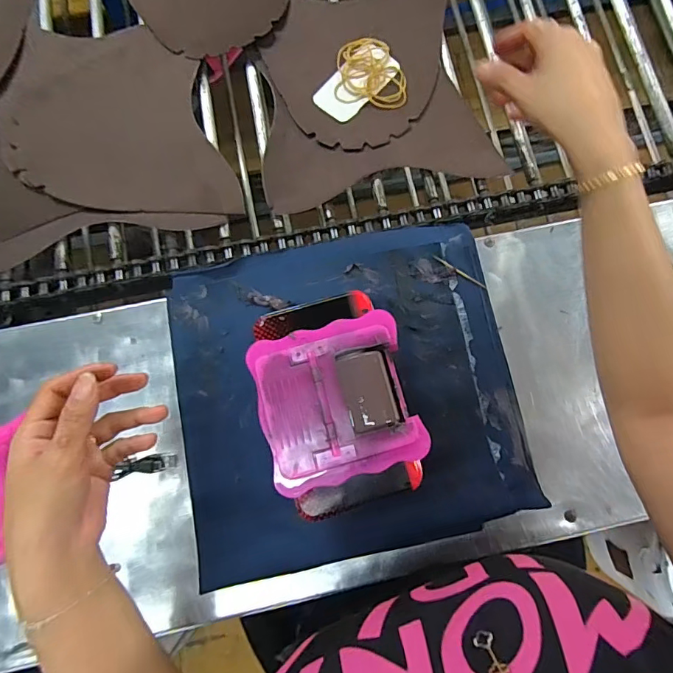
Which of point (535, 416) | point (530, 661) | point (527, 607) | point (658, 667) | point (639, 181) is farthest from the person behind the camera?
point (535, 416)

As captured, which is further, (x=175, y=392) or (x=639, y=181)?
(x=175, y=392)

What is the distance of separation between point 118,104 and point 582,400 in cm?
58.5

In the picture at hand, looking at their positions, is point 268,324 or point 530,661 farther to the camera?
point 268,324

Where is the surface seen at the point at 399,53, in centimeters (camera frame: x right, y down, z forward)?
(7.5, -33.0, 53.9)

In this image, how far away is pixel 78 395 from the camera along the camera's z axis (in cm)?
33.5

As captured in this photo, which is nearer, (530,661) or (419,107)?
(530,661)

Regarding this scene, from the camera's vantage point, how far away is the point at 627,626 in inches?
8.87

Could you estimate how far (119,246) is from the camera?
52.0 centimetres

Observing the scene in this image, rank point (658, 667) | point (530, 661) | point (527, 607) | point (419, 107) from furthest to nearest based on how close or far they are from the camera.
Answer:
point (419, 107)
point (527, 607)
point (530, 661)
point (658, 667)

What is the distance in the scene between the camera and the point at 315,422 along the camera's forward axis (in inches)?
12.85

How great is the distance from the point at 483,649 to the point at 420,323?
0.923ft

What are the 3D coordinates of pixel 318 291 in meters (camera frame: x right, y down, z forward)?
(-0.016, -0.045, 0.470)

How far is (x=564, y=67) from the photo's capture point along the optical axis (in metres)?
0.323

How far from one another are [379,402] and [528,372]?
0.200 meters

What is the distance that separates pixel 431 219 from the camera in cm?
51.1

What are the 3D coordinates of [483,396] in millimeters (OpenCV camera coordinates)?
(142, 57, 447)

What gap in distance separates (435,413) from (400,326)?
0.089 metres

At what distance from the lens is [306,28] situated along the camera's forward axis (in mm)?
548

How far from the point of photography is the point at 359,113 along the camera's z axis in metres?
0.526

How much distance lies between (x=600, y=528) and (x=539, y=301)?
21.8 centimetres

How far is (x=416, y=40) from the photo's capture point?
1.783ft

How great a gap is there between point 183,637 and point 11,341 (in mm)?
910
